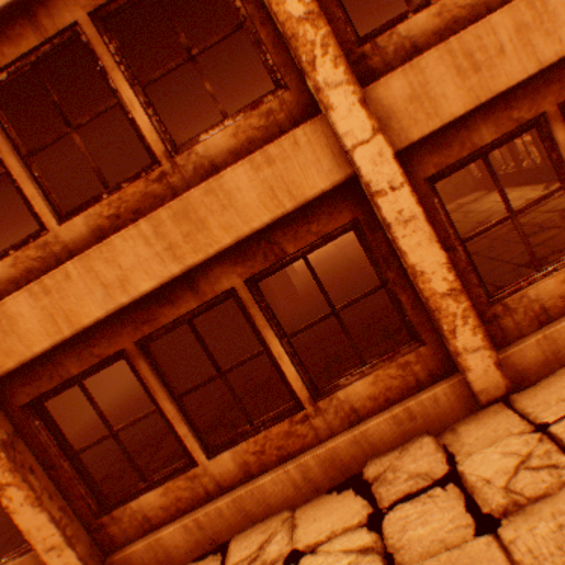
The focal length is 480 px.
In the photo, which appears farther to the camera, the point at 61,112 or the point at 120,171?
the point at 120,171

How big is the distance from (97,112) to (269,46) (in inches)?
73.7

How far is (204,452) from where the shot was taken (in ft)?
17.9

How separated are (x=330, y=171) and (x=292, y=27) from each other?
4.47 feet

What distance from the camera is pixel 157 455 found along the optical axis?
8086 mm

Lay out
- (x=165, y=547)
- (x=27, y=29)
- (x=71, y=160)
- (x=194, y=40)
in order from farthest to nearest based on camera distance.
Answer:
(x=71, y=160)
(x=194, y=40)
(x=165, y=547)
(x=27, y=29)

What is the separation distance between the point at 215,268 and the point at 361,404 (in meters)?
2.19

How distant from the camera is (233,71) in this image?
34.8 ft

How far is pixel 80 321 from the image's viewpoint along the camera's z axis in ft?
16.8

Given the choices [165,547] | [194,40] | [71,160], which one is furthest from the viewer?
[71,160]

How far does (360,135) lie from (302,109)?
654mm

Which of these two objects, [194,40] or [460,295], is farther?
[194,40]

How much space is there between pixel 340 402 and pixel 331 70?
135 inches

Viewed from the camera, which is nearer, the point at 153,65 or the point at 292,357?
the point at 292,357

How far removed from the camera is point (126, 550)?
5518 millimetres

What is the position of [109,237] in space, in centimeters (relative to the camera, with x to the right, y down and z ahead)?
(-180, -46, 512)

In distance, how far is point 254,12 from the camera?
4774 millimetres

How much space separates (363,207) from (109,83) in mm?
2854

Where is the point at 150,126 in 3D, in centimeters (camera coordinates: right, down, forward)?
(-133, -157, 495)

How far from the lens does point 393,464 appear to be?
16.0 feet

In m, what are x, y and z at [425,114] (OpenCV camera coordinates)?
(1.40, -1.65, 4.73)

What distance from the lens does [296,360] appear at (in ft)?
17.4

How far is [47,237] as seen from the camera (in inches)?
202
